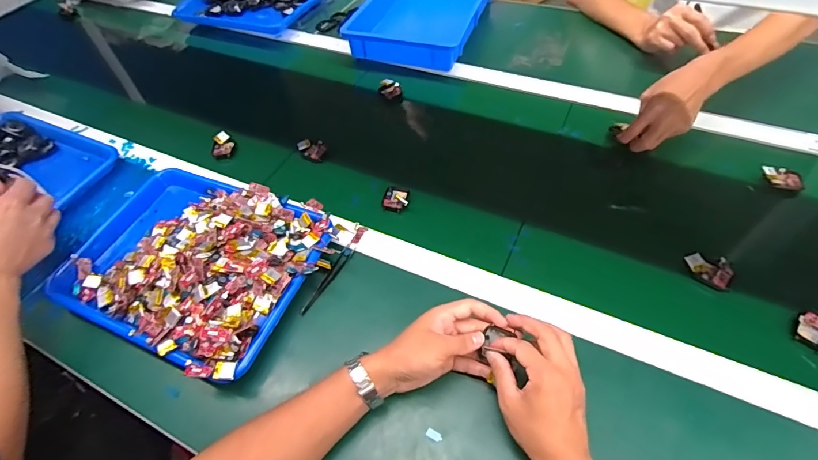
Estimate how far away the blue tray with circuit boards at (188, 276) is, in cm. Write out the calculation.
Opposite edges: (105, 222), (282, 317)
Real size ~ 28.0 cm
Size in pixels = sqrt((282 - 105)**2 + (317 - 222)**2) = 201 px
Focal length ~ 420 px
Depth = focal length * real size / size in pixels = 420 * 28.0 / 201 = 58.5 cm
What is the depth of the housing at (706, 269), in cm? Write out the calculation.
Opposite edges: (683, 257), (731, 280)
Real size ~ 6.8 cm
Size in pixels = sqrt((731 - 683)**2 + (280 - 257)**2) = 53 px
Depth = focal length * real size / size in pixels = 420 * 6.8 / 53 = 53.9 cm
